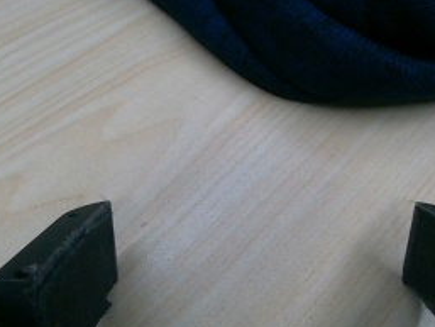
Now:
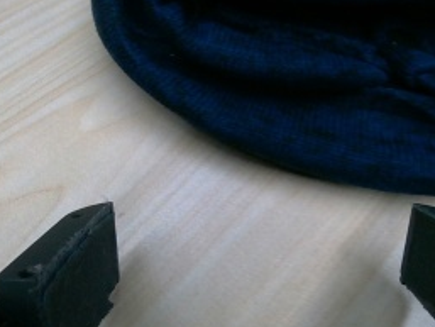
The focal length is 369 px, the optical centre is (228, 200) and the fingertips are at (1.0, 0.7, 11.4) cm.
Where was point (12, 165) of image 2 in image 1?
[33, 173]
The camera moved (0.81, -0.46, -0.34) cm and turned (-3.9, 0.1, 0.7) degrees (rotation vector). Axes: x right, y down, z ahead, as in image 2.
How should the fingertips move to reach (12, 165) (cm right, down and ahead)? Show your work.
In image 1: (33, 173)
Lens distortion: small
Corrected for the turn = (33, 173) rotated by (3.9, -0.1, -0.7) degrees = (30, 150)
Disparity in x = 30 − 12 = 18 px
Pixels from centre = 30 − 228 = -198 px
Depth = (focal length × move right − pixels from centre × move ahead) ÷ disparity = (369 × 0.81 − (-198) × (-0.34)) ÷ 18 = (298.89 − 67.32) ÷ 18 = 231.57 ÷ 18 = 12.9 cm
Right of the camera = (x − centre x) × depth ÷ focal length = (12 − 228) × 12.9 ÷ 369 = -7.6 cm
Down from the camera = (y − centre y) × depth ÷ focal length = (165 − 200) × 12.9 ÷ 369 = -1.2 cm
From the fingertips = (right, down, depth) − fingertips = (-7.6, -1.2, 12.9) − (1.0, 0.7, 11.4) = (-8.6, -1.9, 1.5) cm
Between the fingers? no
